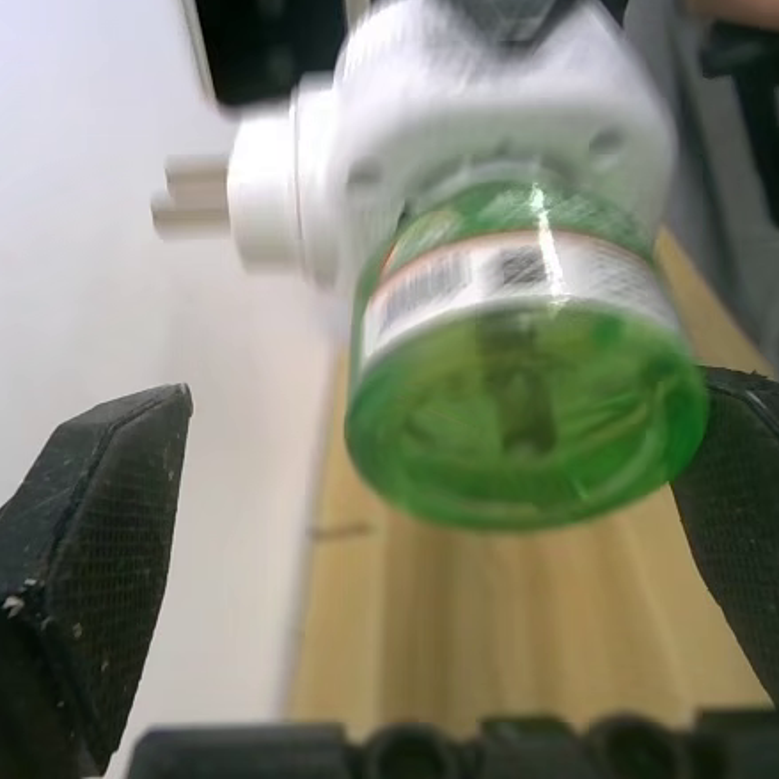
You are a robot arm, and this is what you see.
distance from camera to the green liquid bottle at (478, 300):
8 cm.
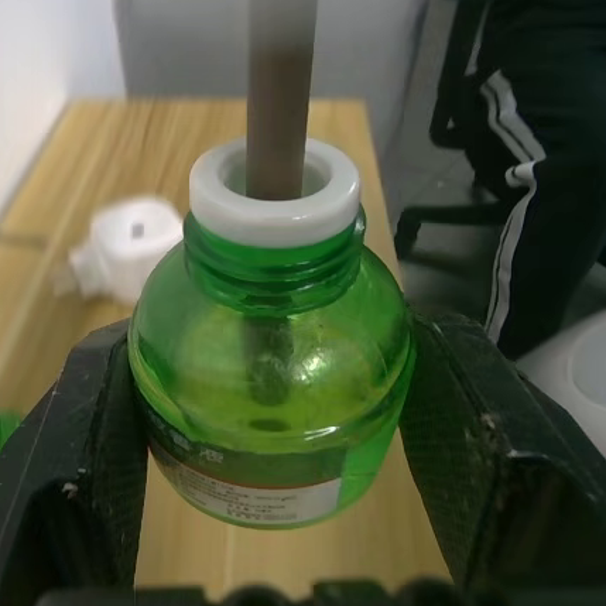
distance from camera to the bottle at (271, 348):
7 cm.
